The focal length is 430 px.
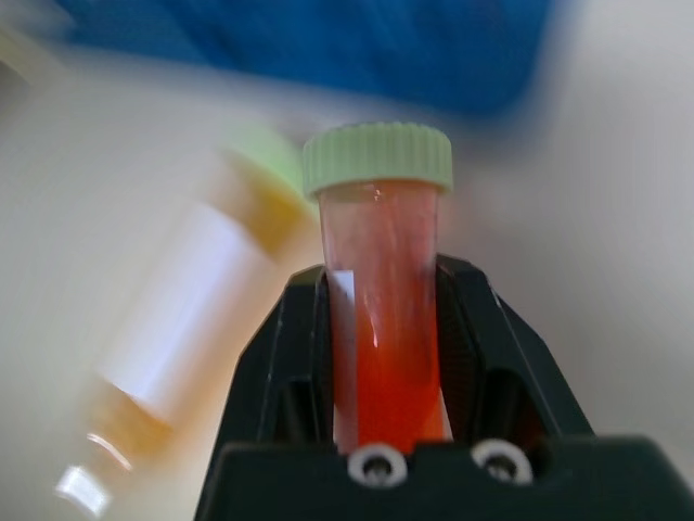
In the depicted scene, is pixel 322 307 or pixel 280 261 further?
pixel 280 261

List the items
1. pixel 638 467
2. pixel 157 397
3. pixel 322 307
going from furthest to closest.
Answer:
pixel 157 397 > pixel 322 307 > pixel 638 467

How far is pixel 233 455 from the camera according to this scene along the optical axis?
2.22 inches

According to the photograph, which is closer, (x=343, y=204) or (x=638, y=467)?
(x=638, y=467)

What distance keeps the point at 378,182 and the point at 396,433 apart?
0.050 metres

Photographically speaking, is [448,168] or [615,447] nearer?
[615,447]

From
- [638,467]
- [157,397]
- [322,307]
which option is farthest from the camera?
[157,397]

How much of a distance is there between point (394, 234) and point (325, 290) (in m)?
0.018

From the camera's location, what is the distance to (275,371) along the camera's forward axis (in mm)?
66

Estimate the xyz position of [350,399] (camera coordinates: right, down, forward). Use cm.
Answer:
(0.2, 2.8, 8.7)

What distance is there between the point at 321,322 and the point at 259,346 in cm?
1.2

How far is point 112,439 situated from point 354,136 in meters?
0.140

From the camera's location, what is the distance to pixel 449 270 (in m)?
0.087

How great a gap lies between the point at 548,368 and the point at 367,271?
1.43 inches

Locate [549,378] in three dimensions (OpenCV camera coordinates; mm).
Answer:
(31, 18, 63)

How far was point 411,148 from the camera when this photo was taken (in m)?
0.083

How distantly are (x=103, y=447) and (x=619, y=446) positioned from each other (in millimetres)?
160

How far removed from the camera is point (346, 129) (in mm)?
83

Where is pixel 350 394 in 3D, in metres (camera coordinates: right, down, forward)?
(0.002, 0.027, 0.087)

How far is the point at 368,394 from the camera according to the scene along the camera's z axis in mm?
85

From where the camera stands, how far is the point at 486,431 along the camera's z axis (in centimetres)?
6.8

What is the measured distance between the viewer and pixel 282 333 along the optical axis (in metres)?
0.072

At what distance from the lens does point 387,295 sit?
0.279 ft
